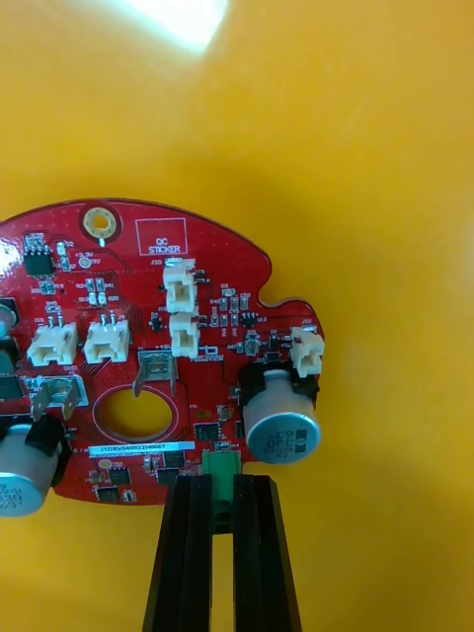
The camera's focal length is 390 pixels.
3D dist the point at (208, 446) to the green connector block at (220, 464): 0.6 cm.
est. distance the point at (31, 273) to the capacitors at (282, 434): 6.0 cm.
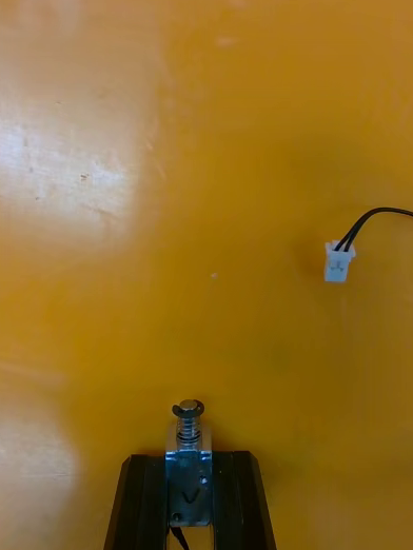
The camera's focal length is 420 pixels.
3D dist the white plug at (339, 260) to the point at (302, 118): 3.2 cm.
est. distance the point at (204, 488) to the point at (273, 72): 9.3 cm.
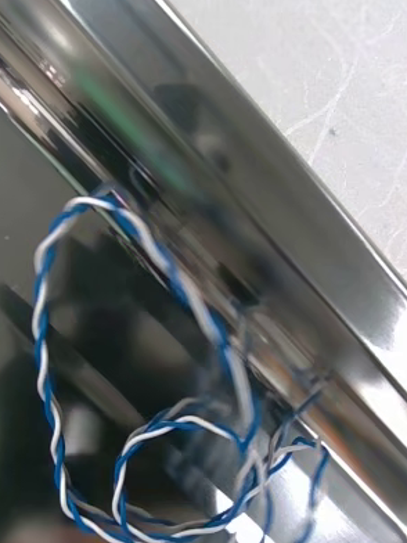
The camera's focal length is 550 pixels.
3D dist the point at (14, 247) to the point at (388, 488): 9.6 cm.
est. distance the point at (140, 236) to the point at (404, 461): 7.1 cm.
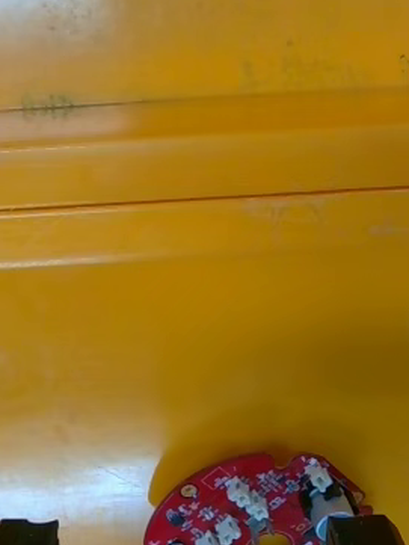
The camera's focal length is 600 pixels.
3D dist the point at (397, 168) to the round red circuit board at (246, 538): 17.0 cm.
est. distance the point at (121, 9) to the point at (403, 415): 18.5 cm.
